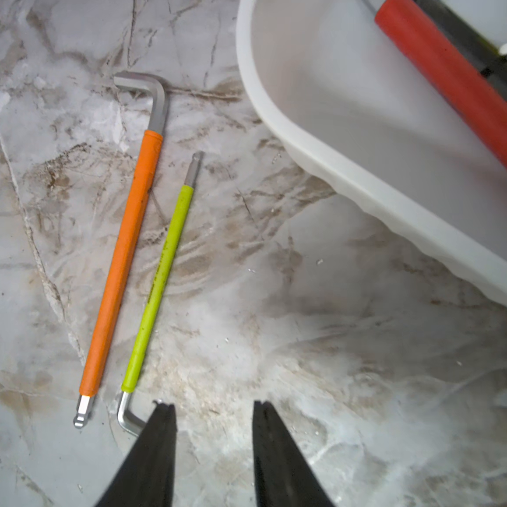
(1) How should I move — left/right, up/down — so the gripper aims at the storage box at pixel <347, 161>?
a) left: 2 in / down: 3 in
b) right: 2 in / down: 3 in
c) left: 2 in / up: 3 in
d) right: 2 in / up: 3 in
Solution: d) right: 2 in / up: 3 in
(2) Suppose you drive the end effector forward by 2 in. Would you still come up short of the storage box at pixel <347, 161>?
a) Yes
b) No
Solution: b) No
